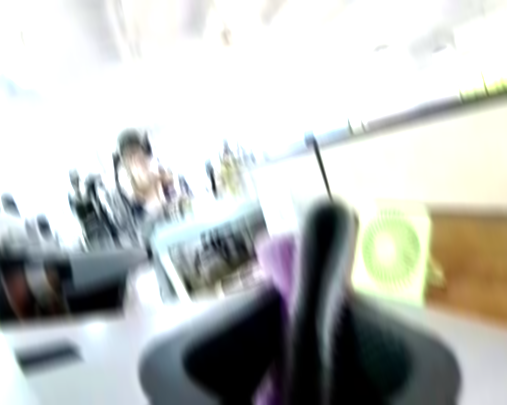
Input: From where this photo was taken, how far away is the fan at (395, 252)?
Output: That's 0.31 metres.
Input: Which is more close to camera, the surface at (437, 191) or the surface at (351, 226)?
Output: Pretty sure it's the surface at (351, 226).
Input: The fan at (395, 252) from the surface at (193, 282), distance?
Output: Somewhere around 2.55 metres.
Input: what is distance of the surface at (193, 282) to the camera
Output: Estimated at 2.58 metres.
